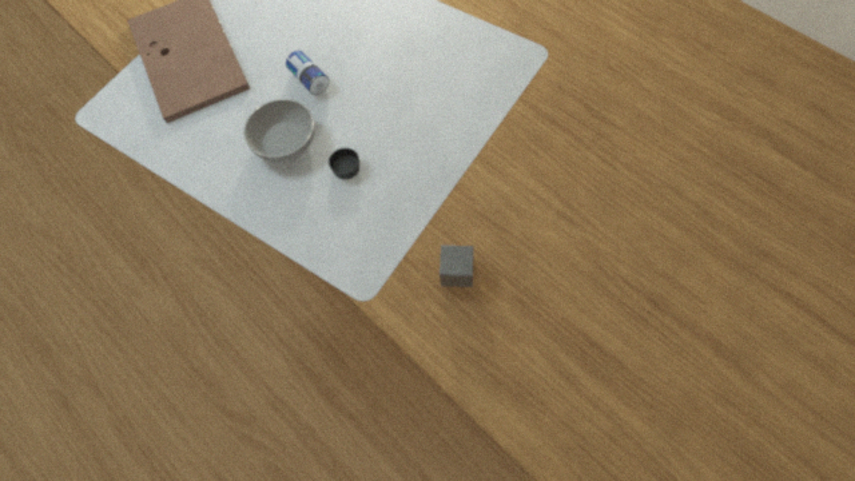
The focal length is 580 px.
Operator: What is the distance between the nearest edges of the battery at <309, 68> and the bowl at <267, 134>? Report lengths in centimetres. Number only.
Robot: 3.2
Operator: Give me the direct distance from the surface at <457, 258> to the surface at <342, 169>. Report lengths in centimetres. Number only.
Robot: 20.8
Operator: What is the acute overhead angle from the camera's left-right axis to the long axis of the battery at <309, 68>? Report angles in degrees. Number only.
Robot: 51
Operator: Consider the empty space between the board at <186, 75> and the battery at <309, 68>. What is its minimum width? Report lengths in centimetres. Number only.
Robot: 5.8
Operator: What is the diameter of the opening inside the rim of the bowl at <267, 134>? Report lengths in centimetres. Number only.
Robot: 8.8
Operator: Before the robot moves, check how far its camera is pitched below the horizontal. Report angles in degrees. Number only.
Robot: 64
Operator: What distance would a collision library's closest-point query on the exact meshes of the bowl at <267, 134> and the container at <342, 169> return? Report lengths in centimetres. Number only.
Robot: 3.1
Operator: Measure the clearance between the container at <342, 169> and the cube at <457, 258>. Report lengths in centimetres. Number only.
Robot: 16.0
